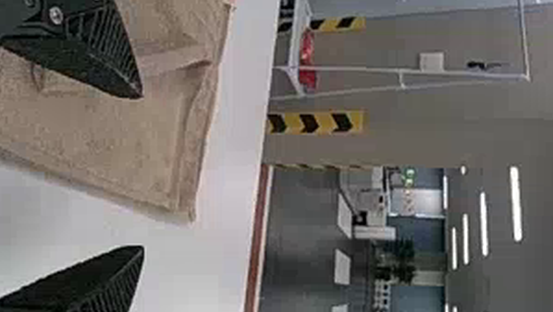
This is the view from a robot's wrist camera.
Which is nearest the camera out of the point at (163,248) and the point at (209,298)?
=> the point at (163,248)
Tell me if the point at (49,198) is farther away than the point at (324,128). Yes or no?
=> no
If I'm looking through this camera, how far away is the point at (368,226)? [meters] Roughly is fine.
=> 9.2 m
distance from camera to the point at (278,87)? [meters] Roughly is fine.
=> 2.4 m
